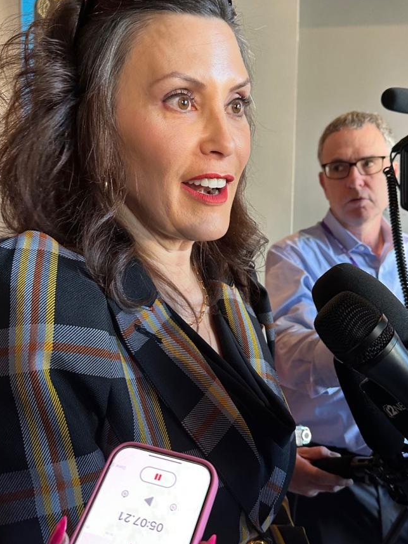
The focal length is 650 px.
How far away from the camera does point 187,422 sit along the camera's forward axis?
20.8 inches

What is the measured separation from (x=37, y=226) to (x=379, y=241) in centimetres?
117

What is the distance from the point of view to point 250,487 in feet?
1.83

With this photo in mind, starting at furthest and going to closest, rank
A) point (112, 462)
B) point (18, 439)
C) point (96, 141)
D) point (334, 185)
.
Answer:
point (334, 185)
point (96, 141)
point (18, 439)
point (112, 462)

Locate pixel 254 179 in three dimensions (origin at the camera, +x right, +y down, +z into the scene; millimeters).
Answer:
(183, -332, 2348)

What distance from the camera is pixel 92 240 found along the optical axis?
0.64 metres

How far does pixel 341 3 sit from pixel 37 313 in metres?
2.25

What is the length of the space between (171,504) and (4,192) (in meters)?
0.54

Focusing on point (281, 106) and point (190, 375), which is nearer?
point (190, 375)

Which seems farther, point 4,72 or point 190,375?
point 4,72

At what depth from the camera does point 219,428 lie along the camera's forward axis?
545 millimetres

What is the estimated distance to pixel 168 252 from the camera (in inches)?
28.6

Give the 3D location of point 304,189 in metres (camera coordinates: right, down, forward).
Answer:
(0.38, -0.31, 2.48)

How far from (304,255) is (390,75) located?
1192 mm

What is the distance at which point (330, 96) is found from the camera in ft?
8.02

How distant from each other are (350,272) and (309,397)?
922mm

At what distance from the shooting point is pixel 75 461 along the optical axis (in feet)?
1.54

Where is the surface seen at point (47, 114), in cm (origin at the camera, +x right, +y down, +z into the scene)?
(-17, -17, 71)

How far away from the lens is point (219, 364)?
1.92 ft

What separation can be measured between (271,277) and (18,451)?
3.64 ft

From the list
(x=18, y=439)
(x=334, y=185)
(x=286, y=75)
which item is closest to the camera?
(x=18, y=439)

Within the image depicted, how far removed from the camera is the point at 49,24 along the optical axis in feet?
2.49

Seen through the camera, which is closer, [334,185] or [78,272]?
[78,272]
